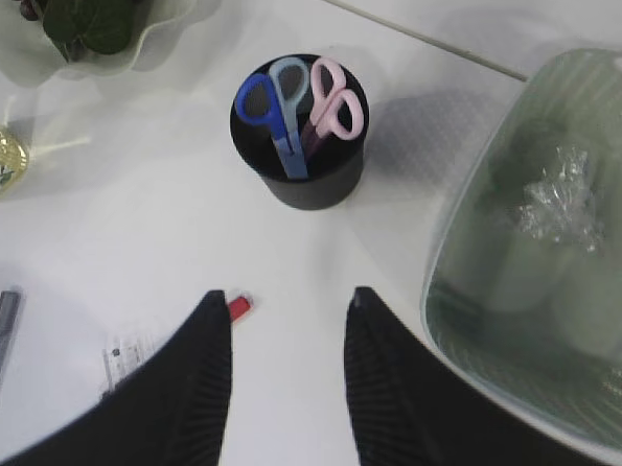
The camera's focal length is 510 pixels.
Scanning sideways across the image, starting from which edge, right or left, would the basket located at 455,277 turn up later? Left.
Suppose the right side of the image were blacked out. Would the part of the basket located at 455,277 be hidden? Yes.
